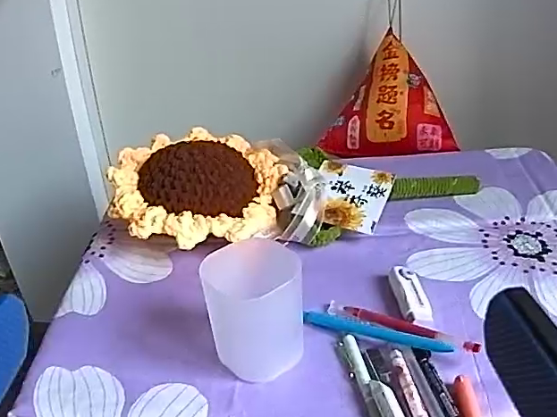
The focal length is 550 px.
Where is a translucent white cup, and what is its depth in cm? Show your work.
Location: (250, 311)
Endpoints: (208, 312), (302, 308)
Apparent span = √((302 - 208)² + (312 - 308)²) = 94 px
Actual span ≈ 7.1 cm
Distance = focal length · actual span / apparent span = 550 · 7.1 / 94 = 41.5 cm
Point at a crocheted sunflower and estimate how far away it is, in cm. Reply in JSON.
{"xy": [197, 185], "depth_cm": 57.5}
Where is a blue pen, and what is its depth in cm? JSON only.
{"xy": [375, 330], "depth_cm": 43.4}
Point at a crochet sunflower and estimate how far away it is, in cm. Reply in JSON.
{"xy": [434, 187], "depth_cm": 63.2}
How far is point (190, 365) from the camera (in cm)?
43.3
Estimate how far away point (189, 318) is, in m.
0.49
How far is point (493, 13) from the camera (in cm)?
84.9
